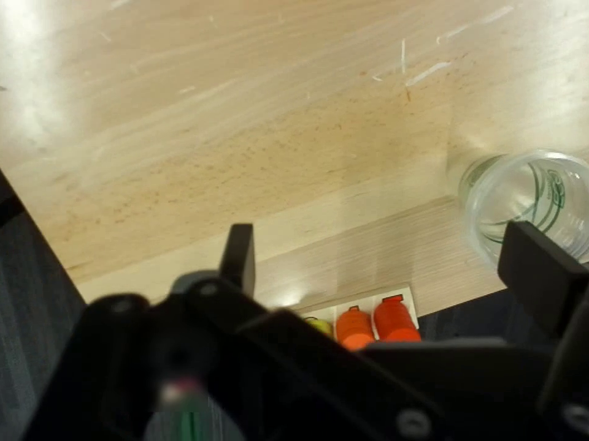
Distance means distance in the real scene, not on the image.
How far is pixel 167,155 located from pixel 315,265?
18.0 cm.
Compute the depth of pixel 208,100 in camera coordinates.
40.6 cm.
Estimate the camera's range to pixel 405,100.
40.5 cm.
